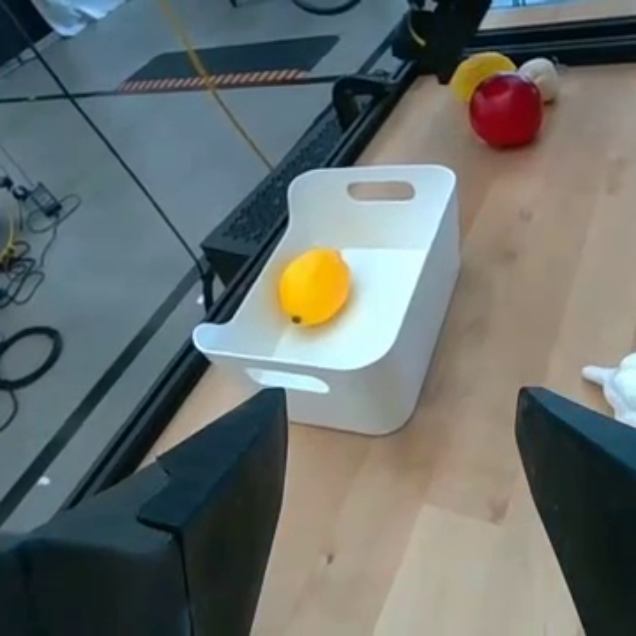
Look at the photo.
Input: If the lemon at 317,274 tows the red tomato at 506,106 behind it, which way is the pair heading in the image, right or left?
Output: Left.
Input: For the longest reach from an image edge to the white garlic bulb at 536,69, should the arm enter from the right or left edge?
Output: Left.
Input: The white garlic bulb should sit in the middle of the final image. Adding canvas is not allowed, only trimming: which side, right or left?
Output: Left.
Input: Suppose the picture is reflected across a vertical line. Would the red tomato at 506,106 then sit to the left or right of the lemon?
Output: Left.
